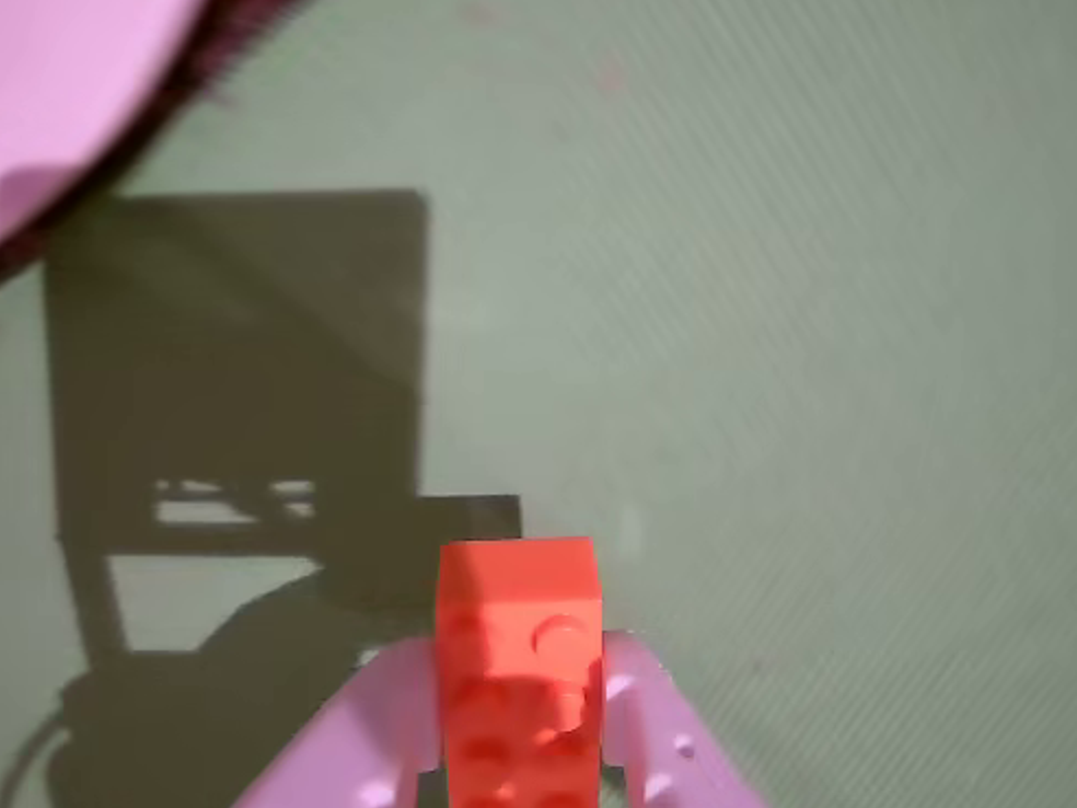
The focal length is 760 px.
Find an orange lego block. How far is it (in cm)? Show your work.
Pixel: (517, 598)
Edges: (441, 693), (600, 693)
Size in the image = 600 - 441 = 159 px
Physical size ≈ 2.1 cm
Distance = focal length × physical size / size in the image = 760 × 2.1 / 159 = 10.0 cm
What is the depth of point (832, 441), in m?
0.120
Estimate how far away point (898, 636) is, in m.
0.123
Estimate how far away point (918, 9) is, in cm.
11.0
